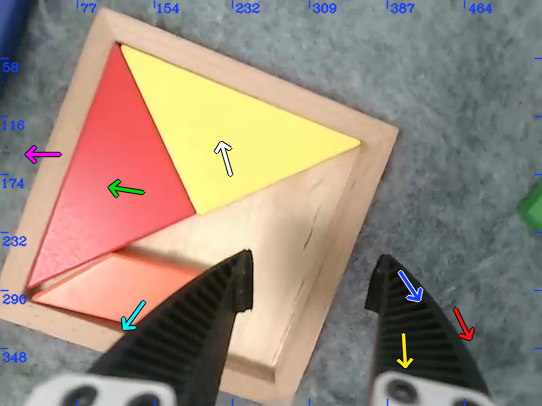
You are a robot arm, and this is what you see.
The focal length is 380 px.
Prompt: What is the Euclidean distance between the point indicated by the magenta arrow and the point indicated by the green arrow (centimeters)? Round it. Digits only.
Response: 4

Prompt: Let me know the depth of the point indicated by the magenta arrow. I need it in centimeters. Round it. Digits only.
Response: 15

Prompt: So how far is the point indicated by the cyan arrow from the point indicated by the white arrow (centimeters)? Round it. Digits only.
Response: 8

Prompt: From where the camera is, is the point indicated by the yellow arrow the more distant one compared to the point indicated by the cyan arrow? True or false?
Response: false

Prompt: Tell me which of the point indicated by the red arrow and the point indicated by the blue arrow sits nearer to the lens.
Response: point indicated by the blue arrow

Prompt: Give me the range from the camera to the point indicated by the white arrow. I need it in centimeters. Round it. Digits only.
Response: 15

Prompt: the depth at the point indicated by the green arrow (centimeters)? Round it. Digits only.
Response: 15

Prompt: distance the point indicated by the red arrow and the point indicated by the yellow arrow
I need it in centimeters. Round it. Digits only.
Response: 11

